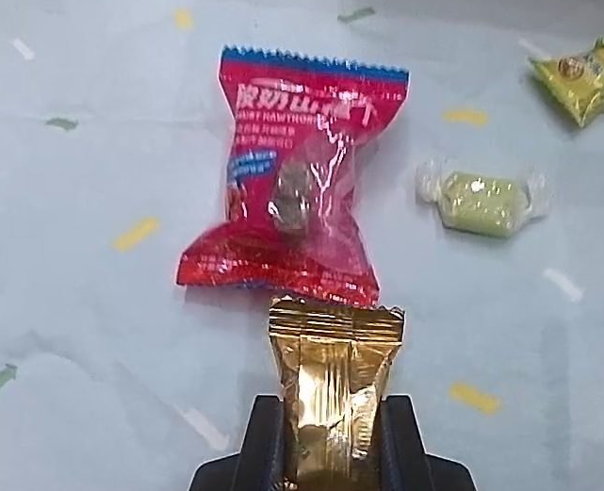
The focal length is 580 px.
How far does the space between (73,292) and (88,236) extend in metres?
0.019

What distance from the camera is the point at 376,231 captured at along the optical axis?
175 millimetres

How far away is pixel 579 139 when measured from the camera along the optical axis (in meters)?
0.186

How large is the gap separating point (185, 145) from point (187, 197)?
2.0 cm

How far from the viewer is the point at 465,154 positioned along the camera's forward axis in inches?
7.29

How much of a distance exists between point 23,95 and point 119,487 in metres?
0.149

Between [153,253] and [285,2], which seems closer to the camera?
[153,253]

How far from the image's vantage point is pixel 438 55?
0.202m

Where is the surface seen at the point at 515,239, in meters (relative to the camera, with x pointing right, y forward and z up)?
(0.067, 0.172, 0.002)

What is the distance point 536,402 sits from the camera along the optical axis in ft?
0.499

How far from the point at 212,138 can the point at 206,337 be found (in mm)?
68

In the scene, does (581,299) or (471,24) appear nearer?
(581,299)

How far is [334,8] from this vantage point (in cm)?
21.3

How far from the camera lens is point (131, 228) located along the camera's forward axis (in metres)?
0.178

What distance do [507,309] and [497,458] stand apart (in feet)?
0.145

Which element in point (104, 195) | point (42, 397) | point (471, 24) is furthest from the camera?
point (471, 24)

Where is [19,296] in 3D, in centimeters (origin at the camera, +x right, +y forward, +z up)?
(-9.1, 17.0, -1.6)

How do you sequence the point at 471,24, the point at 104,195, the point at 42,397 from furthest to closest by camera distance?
the point at 471,24
the point at 104,195
the point at 42,397

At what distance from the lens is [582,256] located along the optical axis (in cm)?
16.9

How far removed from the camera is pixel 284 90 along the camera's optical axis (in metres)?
0.164

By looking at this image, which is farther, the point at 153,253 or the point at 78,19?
the point at 78,19

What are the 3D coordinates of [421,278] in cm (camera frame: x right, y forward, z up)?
(3.5, 16.9, -1.0)

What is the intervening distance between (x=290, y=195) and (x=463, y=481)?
8.8 centimetres
